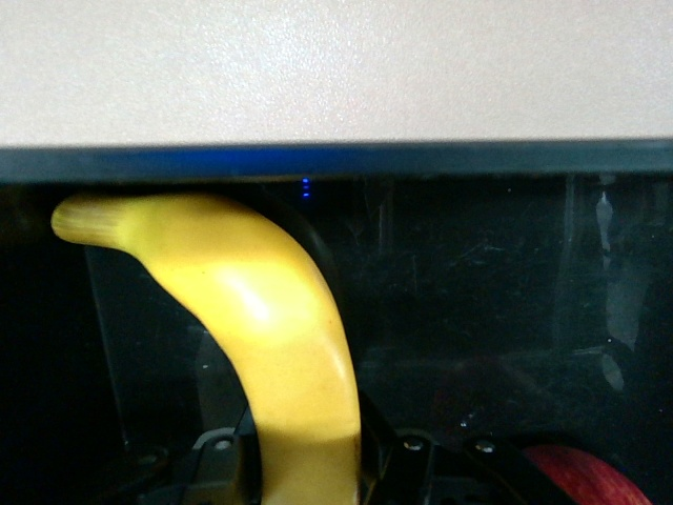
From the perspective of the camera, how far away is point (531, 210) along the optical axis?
5.96 inches

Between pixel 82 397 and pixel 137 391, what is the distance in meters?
0.02

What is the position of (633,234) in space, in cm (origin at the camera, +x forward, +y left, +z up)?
(15.6, -11.3, 0.9)

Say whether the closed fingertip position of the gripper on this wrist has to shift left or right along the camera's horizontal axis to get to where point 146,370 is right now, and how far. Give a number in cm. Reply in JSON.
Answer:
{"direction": "left", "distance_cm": 6.7}

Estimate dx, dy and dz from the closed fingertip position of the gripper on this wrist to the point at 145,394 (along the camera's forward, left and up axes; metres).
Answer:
(0.001, 0.069, 0.006)

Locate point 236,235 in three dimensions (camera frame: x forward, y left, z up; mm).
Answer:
(115, 29, 6)

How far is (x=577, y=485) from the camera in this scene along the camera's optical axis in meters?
0.15

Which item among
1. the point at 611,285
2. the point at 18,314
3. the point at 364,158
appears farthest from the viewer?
the point at 611,285

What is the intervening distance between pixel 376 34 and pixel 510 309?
11.4cm

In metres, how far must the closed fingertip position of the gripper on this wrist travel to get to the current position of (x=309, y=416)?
0.05

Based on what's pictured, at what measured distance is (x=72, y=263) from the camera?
142mm

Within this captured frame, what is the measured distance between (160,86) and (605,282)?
7.09 inches

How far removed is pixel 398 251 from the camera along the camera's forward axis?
0.15 metres

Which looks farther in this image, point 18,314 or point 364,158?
point 18,314

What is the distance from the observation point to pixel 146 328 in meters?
0.16

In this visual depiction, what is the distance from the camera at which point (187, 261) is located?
114 mm

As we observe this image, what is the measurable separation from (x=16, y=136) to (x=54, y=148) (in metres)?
0.11

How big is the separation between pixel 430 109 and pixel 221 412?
14.4 cm

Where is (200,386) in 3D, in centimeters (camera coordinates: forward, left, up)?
(16.6, 5.7, -5.3)

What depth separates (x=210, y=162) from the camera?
61mm

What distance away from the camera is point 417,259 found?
15.5 cm

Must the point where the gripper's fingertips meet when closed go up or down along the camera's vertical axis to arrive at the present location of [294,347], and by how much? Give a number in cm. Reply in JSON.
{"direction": "up", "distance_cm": 3.7}

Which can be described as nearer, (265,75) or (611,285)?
(265,75)

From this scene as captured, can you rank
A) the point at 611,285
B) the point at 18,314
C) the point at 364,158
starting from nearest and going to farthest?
the point at 364,158 → the point at 18,314 → the point at 611,285

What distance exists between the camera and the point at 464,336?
16.5 cm

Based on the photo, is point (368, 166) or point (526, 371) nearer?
point (368, 166)

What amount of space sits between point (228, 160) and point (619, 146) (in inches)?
2.55
